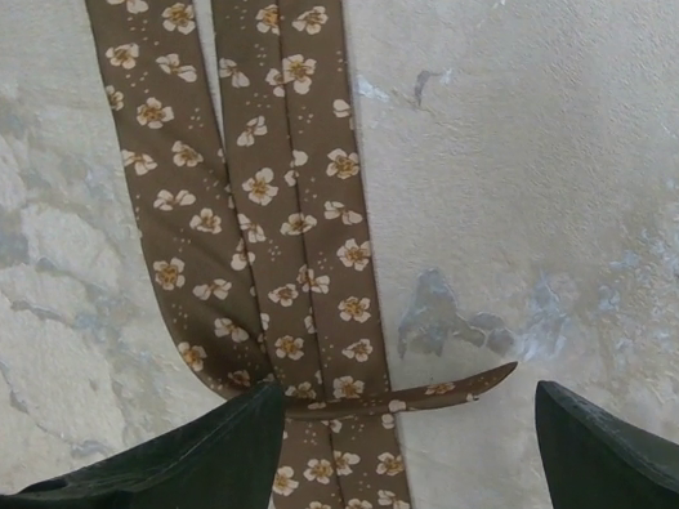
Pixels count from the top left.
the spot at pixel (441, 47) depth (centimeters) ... 17.4
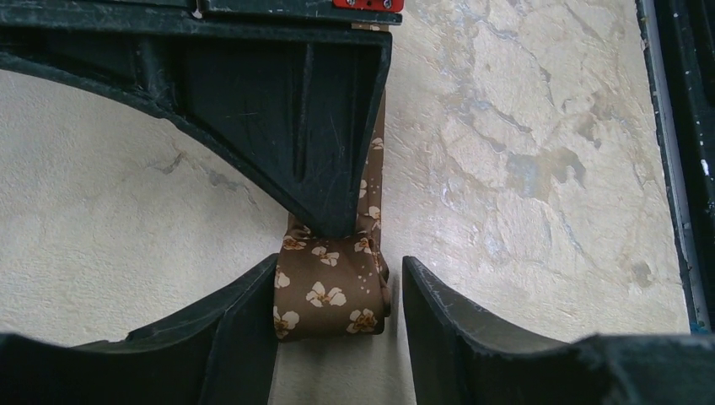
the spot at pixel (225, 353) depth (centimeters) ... 8.1
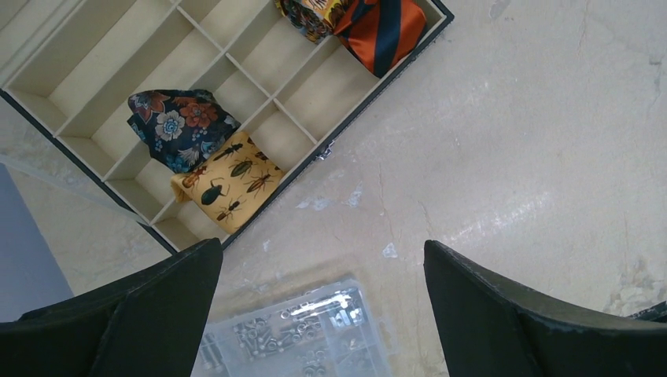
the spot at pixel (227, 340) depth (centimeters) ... 37.1
